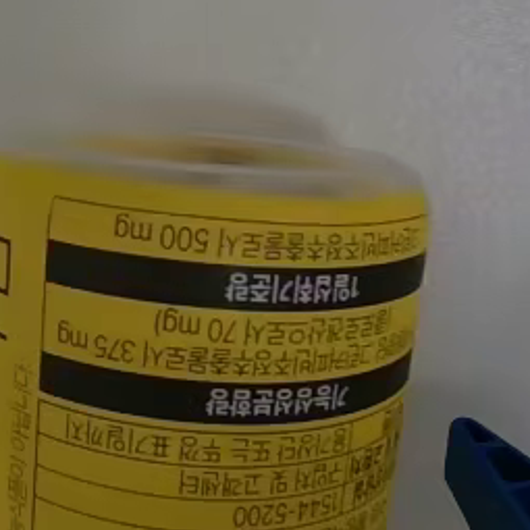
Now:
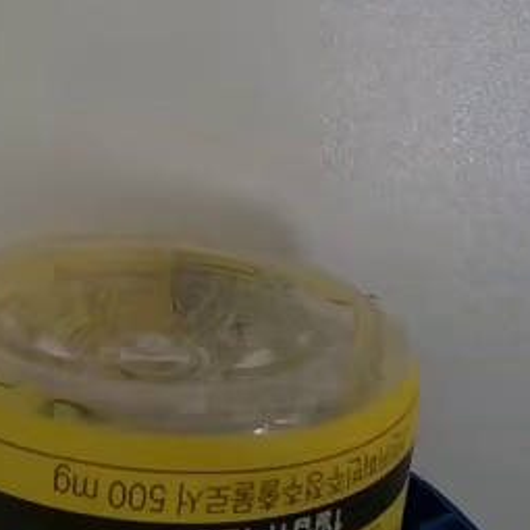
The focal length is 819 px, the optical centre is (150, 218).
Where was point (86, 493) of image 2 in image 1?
[141, 236]
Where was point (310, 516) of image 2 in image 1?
[330, 275]
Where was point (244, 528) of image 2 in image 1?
[273, 275]
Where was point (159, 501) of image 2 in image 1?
[202, 243]
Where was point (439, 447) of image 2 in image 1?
[456, 330]
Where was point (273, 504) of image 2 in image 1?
[298, 256]
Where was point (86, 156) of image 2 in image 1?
[141, 56]
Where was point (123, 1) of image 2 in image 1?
out of view
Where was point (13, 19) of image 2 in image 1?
out of view
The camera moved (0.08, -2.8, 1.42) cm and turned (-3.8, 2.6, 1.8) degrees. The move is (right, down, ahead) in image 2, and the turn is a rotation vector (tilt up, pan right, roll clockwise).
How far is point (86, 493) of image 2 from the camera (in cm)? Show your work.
Match in image 1: (141, 236)
Lens distortion: small
With the camera's turn undone = (141, 236) rotated by (3.8, -2.6, -1.8) degrees = (103, 183)
Shift in y = 183 - 493 = -310 px
Pixels from centre = 183 - 218 = -35 px
Depth = (focal length * move down - pixels from centre * move ahead) / shift = (819 * (-2.8) - (-35) * 1.42) / (-310) = (-2293.2 - (-49.7)) / (-310) = -2243.5 / (-310) = 7.2 cm
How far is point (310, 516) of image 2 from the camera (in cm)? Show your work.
Match in image 1: (330, 275)
Lens distortion: small
With the camera's turn undone = (330, 275) rotated by (3.8, -2.6, -1.8) degrees = (292, 215)
Shift in y = 215 - 516 = -301 px
Pixels from centre = 215 - 218 = -3 px
Depth = (focal length * move down - pixels from centre * move ahead) / shift = (819 * (-2.8) - (-3) * 1.42) / (-301) = (-2293.2 - (-4.26)) / (-301) = -2288.94 / (-301) = 7.6 cm
